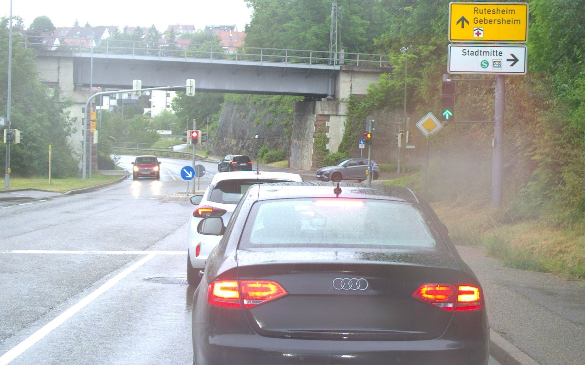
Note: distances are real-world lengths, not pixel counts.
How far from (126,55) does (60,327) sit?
68.6 metres

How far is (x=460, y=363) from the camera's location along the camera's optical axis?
5.57 metres

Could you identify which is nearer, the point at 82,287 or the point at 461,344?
the point at 461,344

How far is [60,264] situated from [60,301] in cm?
420

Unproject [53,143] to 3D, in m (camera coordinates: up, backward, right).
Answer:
(2.17, -64.30, -14.59)

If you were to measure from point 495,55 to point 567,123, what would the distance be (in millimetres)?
2215

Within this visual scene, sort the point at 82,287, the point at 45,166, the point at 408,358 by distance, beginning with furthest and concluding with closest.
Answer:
the point at 45,166, the point at 82,287, the point at 408,358

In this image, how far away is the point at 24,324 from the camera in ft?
32.0

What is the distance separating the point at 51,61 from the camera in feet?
249

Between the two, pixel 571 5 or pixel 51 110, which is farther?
pixel 51 110

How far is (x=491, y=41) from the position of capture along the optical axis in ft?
69.4

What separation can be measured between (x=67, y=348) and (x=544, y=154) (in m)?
15.0

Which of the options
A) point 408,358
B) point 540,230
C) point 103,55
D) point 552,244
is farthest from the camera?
point 103,55

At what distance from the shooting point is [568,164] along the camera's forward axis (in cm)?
1948

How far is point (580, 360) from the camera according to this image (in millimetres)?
7938

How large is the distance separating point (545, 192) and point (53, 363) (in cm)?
1412

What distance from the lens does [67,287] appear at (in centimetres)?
1266

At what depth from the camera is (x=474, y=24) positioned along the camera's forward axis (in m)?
21.1

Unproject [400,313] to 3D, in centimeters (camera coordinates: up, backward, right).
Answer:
(-71, -553, 58)

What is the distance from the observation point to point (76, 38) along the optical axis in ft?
249

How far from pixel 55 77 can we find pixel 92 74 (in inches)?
113

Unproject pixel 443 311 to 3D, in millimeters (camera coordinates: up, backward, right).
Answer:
(-705, -5553, 815)

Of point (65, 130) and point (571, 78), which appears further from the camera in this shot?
point (65, 130)
